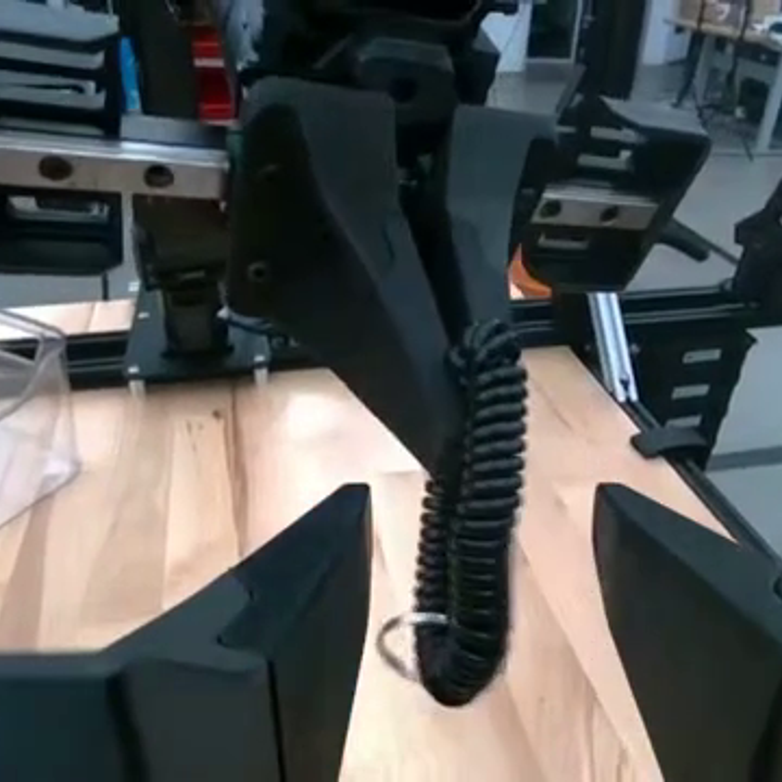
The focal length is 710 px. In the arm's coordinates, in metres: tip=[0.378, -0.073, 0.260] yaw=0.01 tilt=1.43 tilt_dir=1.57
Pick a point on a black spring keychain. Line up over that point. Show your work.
Black spring keychain: at (472, 522)
Spot straight below the gripper: (484, 562)
Offset right in the picture ≈ -0.002 m
Offset up in the picture ≈ 0.004 m
Picture right, in the arm's axes = (cos(yaw), sin(yaw)) = (cos(0.01), sin(0.01)) = (1.000, 0.010)
Picture up, in the arm's axes = (-sin(yaw), cos(yaw)) = (-0.010, 1.000)
Move = offset right × picture right + offset up × picture up = -0.002 × (1.000, 0.010) + 0.004 × (-0.010, 1.000) = (-0.002, 0.004) m
Target = tip + move = (0.378, -0.073) + (-0.002, 0.004) = (0.376, -0.069) m
Length of the move = √((-0.002)² + 0.004²) = 0.004 m
Lined up before the move (within 0.02 m)? 0.004 < 0.02, so yes
